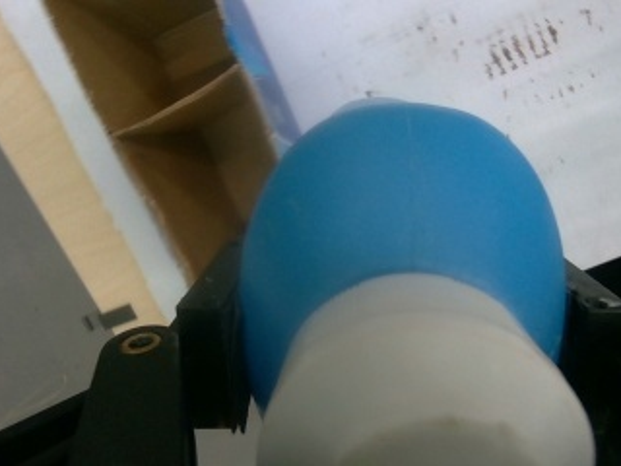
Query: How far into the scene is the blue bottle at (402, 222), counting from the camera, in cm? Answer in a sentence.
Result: The blue bottle at (402, 222) appears at a camera distance of 6.9 centimeters.
